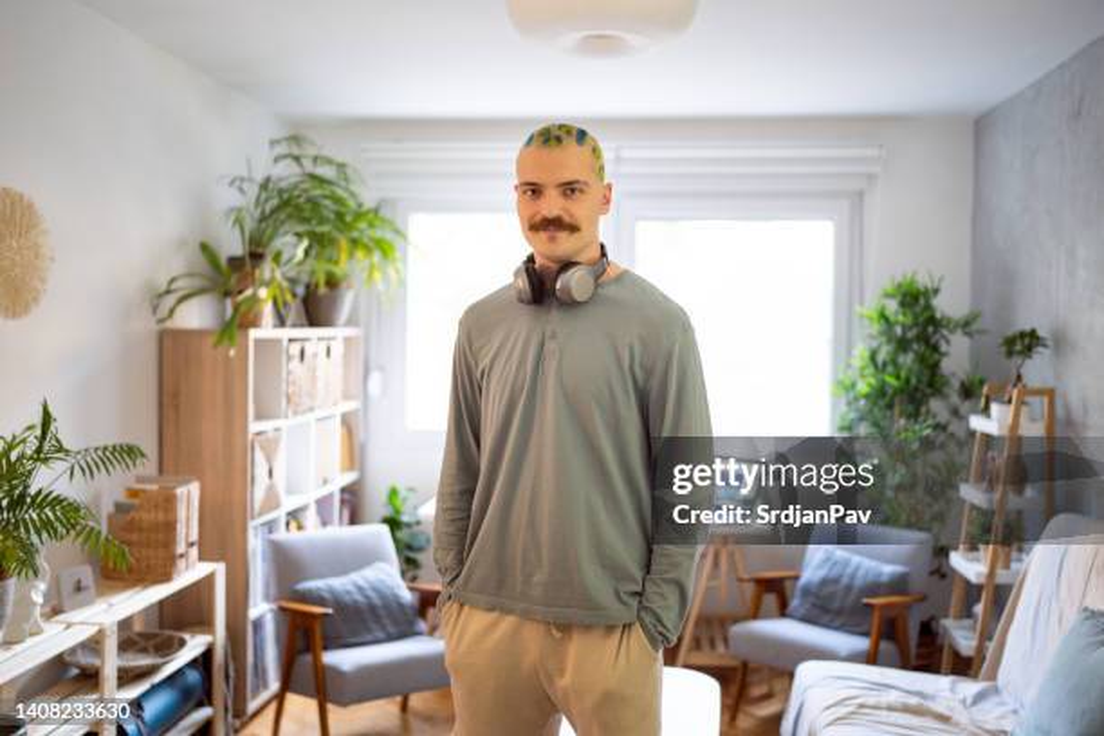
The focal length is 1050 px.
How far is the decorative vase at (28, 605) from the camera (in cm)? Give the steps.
Opposite edges: (40, 558), (18, 642)
Actual span ≈ 21.5 cm
Span in the image = √((40 - 18)² + (642 - 558)²) = 87 px
Distance from the camera = focal length × actual span / span in the image = 1050 × 21.5 / 87 = 259.5 cm
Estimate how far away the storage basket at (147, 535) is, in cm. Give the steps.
Opposite edges: (152, 477), (152, 583)
Actual span ≈ 32.7 cm
Span in the image = 583 - 477 = 106 px
Distance from the camera = focal length × actual span / span in the image = 1050 × 32.7 / 106 = 323.9 cm
